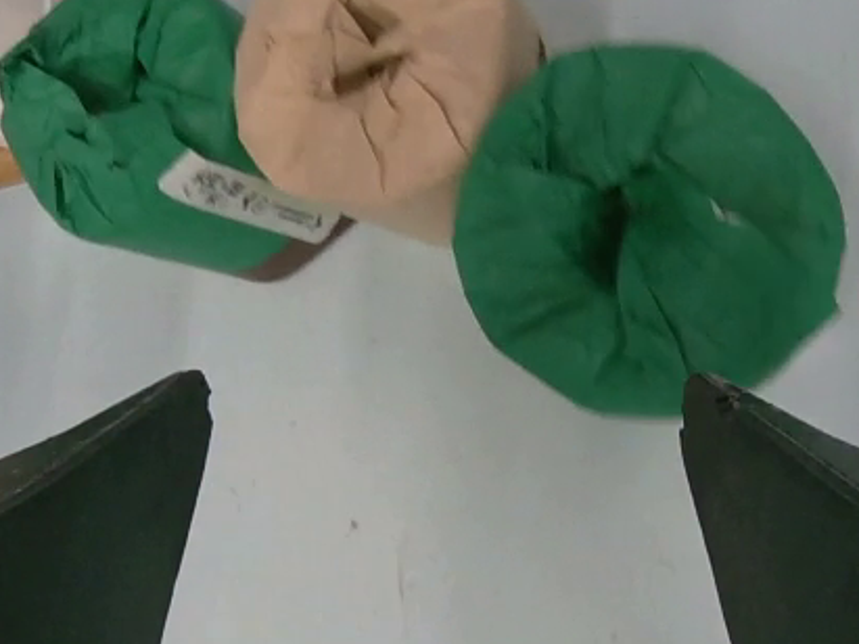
Before the grasp: does the green roll at pixel (651,239) fit within a 20 centimetres grip aperture?
yep

Estimate depth: the green roll at pixel (651,239). In cm, please. Digits only.
22.8

What is the depth value of the tan roll at pixel (385,44) in cm? Digits only.
27.7

